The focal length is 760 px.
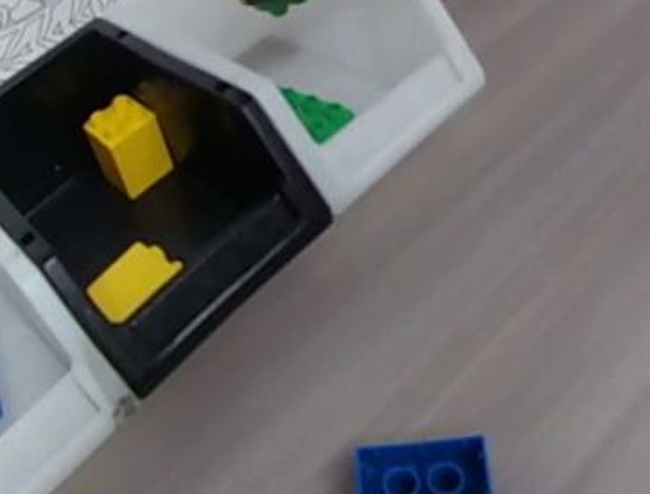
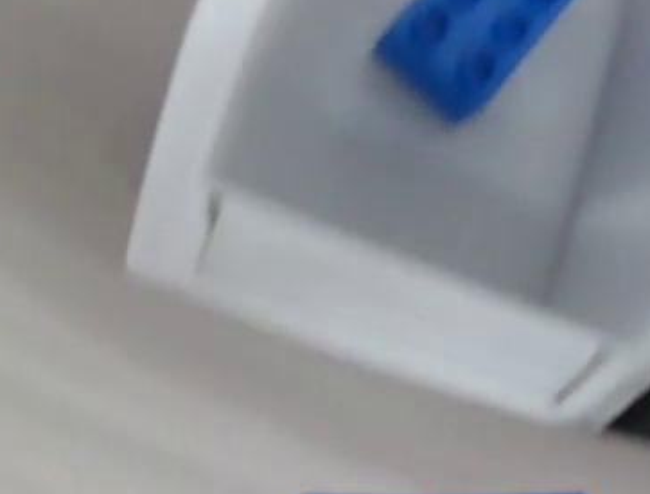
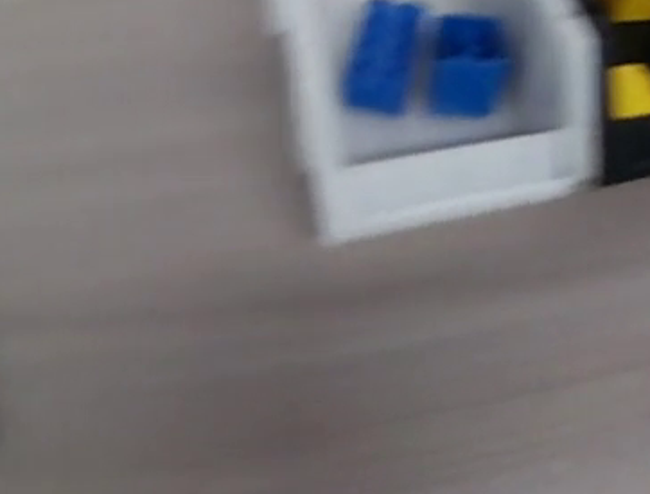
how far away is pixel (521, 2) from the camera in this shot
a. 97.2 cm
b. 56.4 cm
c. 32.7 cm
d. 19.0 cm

c

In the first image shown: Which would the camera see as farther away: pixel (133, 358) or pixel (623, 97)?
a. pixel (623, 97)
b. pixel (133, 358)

a

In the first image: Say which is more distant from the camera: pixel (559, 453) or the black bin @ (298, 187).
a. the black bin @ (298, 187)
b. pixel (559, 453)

a

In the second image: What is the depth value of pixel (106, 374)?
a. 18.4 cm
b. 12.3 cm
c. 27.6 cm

a

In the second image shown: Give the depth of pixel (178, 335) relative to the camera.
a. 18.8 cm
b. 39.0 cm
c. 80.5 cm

a

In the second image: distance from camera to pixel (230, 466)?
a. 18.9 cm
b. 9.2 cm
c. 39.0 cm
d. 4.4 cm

a

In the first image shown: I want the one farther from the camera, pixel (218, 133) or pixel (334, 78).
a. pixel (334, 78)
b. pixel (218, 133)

a

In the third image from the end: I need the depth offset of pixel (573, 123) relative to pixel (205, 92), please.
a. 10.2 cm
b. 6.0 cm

b

